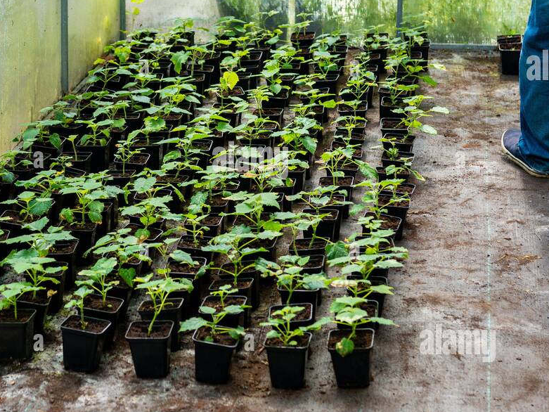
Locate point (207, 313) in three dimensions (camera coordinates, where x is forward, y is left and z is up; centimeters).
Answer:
(357, 25, -40)

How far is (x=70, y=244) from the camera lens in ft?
13.2

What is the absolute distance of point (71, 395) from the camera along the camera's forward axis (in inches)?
123

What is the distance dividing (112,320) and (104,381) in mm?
290

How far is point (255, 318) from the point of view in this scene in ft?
11.8

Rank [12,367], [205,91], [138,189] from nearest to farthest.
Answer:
[12,367] → [138,189] → [205,91]

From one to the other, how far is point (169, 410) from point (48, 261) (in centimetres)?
79

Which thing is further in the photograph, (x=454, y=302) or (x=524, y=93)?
(x=524, y=93)

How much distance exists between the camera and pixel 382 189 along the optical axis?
4.47 m

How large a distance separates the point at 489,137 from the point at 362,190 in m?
1.04

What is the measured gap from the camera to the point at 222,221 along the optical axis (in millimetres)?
4235

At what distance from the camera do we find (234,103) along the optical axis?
575 cm

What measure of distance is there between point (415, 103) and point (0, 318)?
2.85 metres

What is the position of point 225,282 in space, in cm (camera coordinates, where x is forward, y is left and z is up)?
(371, 19, -29)

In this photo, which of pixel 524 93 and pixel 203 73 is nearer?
pixel 524 93

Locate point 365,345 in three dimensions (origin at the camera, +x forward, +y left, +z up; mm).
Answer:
(3130, -293, -447)

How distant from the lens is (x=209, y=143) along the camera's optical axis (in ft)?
16.7

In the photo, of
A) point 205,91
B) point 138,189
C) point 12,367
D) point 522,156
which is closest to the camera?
point 12,367

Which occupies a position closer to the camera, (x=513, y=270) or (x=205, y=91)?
(x=513, y=270)

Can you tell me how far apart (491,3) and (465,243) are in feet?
11.8

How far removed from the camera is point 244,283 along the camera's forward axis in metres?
3.64

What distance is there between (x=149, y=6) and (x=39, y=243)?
4165 mm

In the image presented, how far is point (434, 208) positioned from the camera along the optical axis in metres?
4.49
